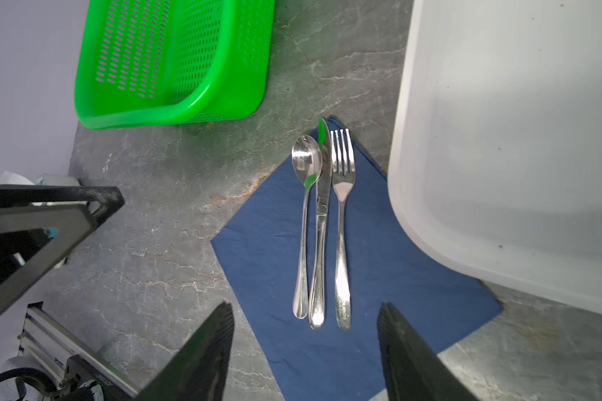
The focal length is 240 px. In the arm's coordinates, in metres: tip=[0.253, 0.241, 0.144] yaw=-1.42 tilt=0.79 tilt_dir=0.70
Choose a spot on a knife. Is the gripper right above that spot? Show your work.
Knife: at (316, 298)
Going straight down, the gripper lands at: (373, 267)
Gap right in the image ~ -0.053 m
Gap up in the image ~ -0.029 m
Image right, in the arm's axes = (cos(yaw), sin(yaw)) = (cos(-1.42), sin(-1.42)) = (0.150, -0.989)
Image up, in the arm's axes = (-sin(yaw), cos(yaw)) = (0.989, 0.150)
Move = gap right * image right + gap up * image up = -0.053 * (0.150, -0.989) + (-0.029) * (0.989, 0.150) = (-0.037, 0.048) m
New position = tip + move = (0.253, 0.241) + (-0.037, 0.048) = (0.216, 0.289) m
Length of the move = sqrt((-0.037)**2 + 0.048**2) = 0.061 m
Lined up (within 0.02 m)? 0.061 >= 0.02, so no
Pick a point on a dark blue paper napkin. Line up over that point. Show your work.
Dark blue paper napkin: at (326, 365)
Going straight down, the gripper lands at: (373, 267)
Gap right in the image ~ -0.047 m
Gap up in the image ~ -0.082 m
Image right, in the arm's axes = (cos(yaw), sin(yaw)) = (cos(-1.42), sin(-1.42)) = (0.150, -0.989)
Image up, in the arm's axes = (-sin(yaw), cos(yaw)) = (0.989, 0.150)
Move = gap right * image right + gap up * image up = -0.047 * (0.150, -0.989) + (-0.082) * (0.989, 0.150) = (-0.088, 0.034) m
New position = tip + move = (0.253, 0.241) + (-0.088, 0.034) = (0.165, 0.275) m
Length of the move = sqrt((-0.088)**2 + 0.034**2) = 0.094 m
Lined up before the move (within 0.02 m)? 0.094 >= 0.02, so no
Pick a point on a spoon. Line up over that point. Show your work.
Spoon: at (307, 161)
Going straight down, the gripper lands at: (373, 267)
Gap right in the image ~ -0.060 m
Gap up in the image ~ 0.095 m
Image right, in the arm's axes = (cos(yaw), sin(yaw)) = (cos(-1.42), sin(-1.42)) = (0.150, -0.989)
Image up, in the arm's axes = (-sin(yaw), cos(yaw)) = (0.989, 0.150)
Move = gap right * image right + gap up * image up = -0.060 * (0.150, -0.989) + 0.095 * (0.989, 0.150) = (0.085, 0.074) m
New position = tip + move = (0.253, 0.241) + (0.085, 0.074) = (0.338, 0.315) m
Length of the move = sqrt(0.085**2 + 0.074**2) = 0.113 m
Lined up before the move (within 0.02 m)? 0.113 >= 0.02, so no
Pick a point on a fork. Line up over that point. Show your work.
Fork: at (343, 150)
Going straight down, the gripper lands at: (373, 267)
Gap right in the image ~ -0.022 m
Gap up in the image ~ 0.100 m
Image right, in the arm's axes = (cos(yaw), sin(yaw)) = (cos(-1.42), sin(-1.42)) = (0.150, -0.989)
Image up, in the arm's axes = (-sin(yaw), cos(yaw)) = (0.989, 0.150)
Move = gap right * image right + gap up * image up = -0.022 * (0.150, -0.989) + 0.100 * (0.989, 0.150) = (0.096, 0.037) m
New position = tip + move = (0.253, 0.241) + (0.096, 0.037) = (0.349, 0.278) m
Length of the move = sqrt(0.096**2 + 0.037**2) = 0.103 m
Lined up before the move (within 0.02 m)? 0.103 >= 0.02, so no
